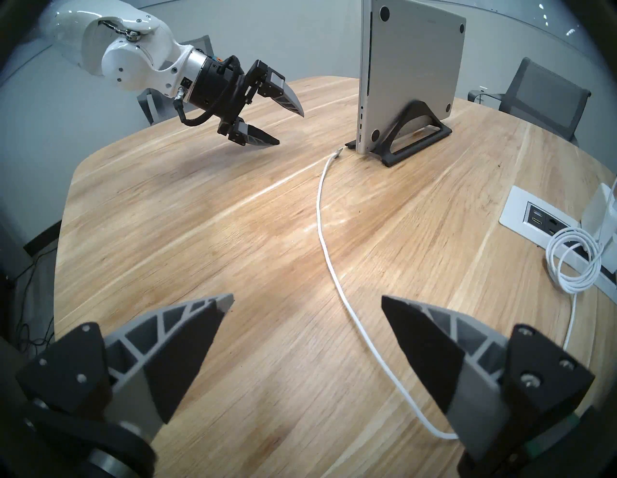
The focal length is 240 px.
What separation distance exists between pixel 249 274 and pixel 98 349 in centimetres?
18.3

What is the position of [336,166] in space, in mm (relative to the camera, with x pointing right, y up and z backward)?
(50, 109, -373)

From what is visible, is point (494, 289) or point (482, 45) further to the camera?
point (482, 45)

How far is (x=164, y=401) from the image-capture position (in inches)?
2.45

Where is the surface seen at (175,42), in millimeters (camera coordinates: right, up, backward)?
(-179, 264, -272)

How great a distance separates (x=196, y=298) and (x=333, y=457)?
0.173m

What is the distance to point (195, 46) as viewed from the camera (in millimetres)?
1325

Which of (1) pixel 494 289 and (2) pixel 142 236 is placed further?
(2) pixel 142 236

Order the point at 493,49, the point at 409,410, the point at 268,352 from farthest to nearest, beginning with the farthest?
the point at 493,49, the point at 268,352, the point at 409,410

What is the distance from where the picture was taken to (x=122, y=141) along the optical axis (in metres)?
0.528

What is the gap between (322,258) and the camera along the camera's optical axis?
0.802 feet

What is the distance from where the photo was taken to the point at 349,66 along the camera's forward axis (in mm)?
2155

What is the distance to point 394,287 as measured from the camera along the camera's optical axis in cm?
21.6

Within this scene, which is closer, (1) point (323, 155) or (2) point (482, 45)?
(1) point (323, 155)

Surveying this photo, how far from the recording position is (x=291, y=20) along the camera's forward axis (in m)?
1.634

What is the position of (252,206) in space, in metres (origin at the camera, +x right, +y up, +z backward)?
(-0.070, 0.036, -0.310)

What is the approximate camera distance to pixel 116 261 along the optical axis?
0.251 meters

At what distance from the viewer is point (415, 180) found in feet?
1.103

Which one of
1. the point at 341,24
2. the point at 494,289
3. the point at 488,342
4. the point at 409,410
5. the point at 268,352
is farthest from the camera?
the point at 341,24

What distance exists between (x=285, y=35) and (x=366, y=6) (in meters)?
1.993

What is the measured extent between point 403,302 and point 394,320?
1.2 cm

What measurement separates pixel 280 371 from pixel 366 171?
297 mm

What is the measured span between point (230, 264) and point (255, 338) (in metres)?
0.086
